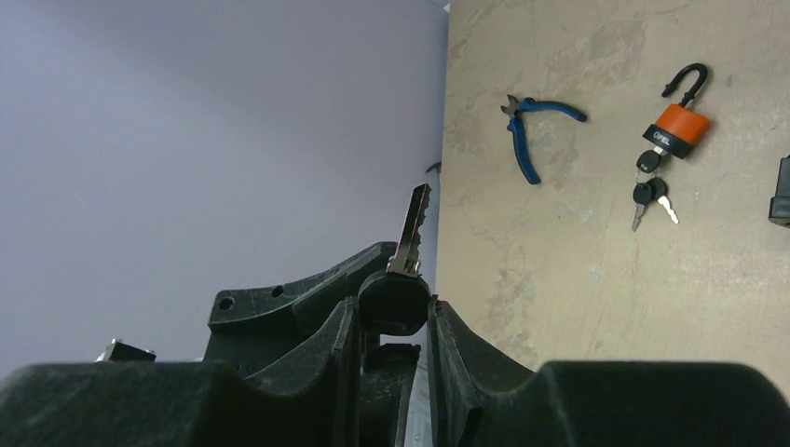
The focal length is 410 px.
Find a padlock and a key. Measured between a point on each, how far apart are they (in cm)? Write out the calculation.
Padlock: at (678, 129), depth: about 39.8 cm
Key: at (657, 183), depth: about 42.9 cm
Offset in the image plane: about 5.0 cm
Depth offset = 42.9 - 39.8 = 3.1 cm
Distance = sqrt(offset in the image plane^2 + depth offset^2) = sqrt(5.0^2 + 3.1^2) = 5.9 cm
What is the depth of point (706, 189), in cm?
39.3
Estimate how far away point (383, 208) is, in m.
0.77
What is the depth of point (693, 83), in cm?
41.1
